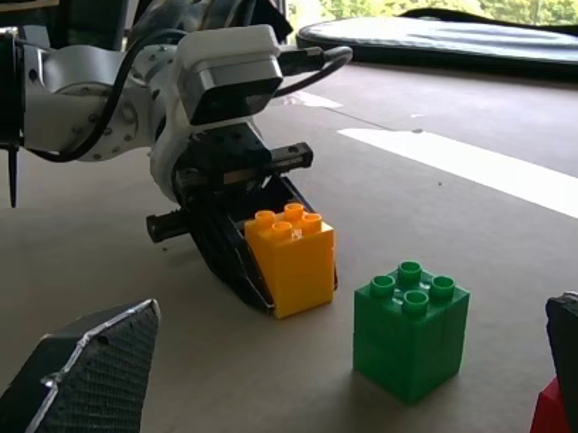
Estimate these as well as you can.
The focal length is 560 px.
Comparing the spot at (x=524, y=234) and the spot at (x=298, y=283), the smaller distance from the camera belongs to the spot at (x=298, y=283).
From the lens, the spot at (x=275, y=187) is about 31.1 cm away.
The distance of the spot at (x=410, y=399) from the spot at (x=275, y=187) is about 14.7 cm.
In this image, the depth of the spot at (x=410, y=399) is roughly 20.2 cm.
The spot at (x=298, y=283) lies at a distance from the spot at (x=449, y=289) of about 7.6 cm.
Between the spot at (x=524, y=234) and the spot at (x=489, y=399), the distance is 13.9 cm.
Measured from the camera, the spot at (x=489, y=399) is 20.5 cm away.
